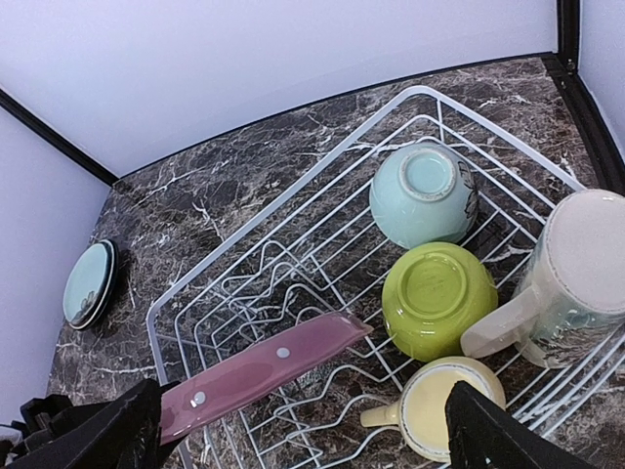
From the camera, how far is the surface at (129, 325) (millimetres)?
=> 552 millimetres
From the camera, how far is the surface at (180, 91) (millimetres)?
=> 617 millimetres
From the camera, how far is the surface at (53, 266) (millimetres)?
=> 753 millimetres
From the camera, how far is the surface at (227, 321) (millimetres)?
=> 442 millimetres
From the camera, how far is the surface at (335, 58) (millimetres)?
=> 513 millimetres
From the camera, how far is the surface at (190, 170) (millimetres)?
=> 683 millimetres
